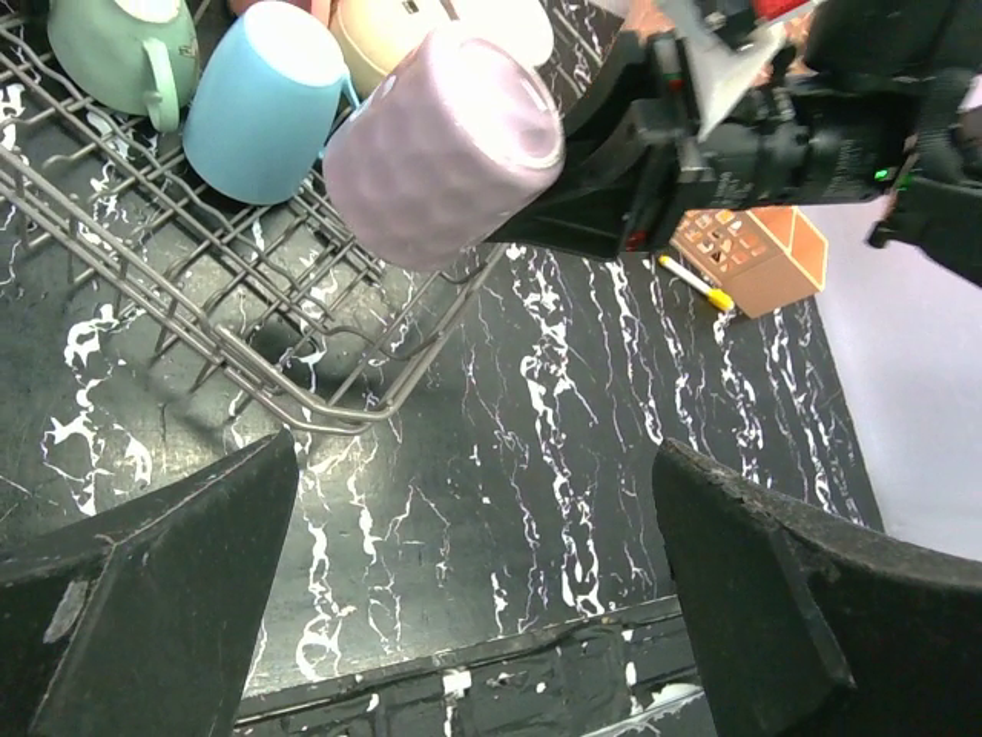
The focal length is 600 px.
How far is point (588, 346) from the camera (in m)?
0.560
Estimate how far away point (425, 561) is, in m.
0.412
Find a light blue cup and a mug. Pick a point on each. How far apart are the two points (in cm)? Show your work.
Light blue cup: at (278, 77), depth ≈ 33.0 cm
Mug: at (454, 145), depth ≈ 24.5 cm
Offset in the image plane ≈ 12.3 cm
Depth offset = 33.0 - 24.5 = 8.5 cm
Straight-line distance = √(offset in the image plane² + depth offset²) = √(12.3² + 8.5²) = 15.0 cm
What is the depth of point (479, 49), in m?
0.272
